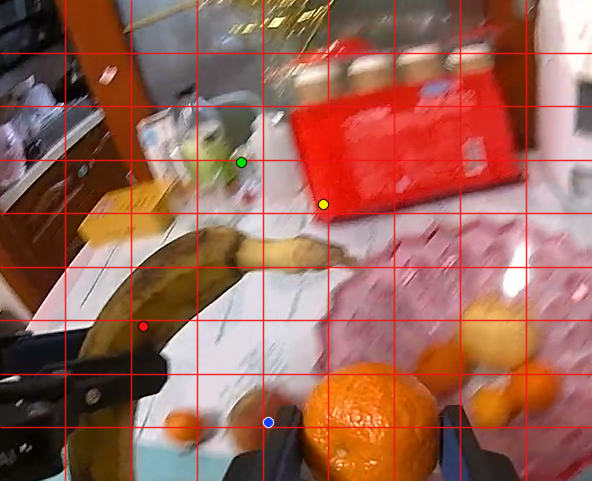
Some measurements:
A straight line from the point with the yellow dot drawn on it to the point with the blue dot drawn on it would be 31.2 centimeters long.
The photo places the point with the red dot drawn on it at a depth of 15.4 centimeters.
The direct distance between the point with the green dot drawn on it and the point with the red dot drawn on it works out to 56.0 centimeters.
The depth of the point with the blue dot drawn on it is 30.7 centimeters.
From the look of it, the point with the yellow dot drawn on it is 55.2 centimeters from the camera.
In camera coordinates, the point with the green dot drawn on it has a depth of 69.0 centimeters.
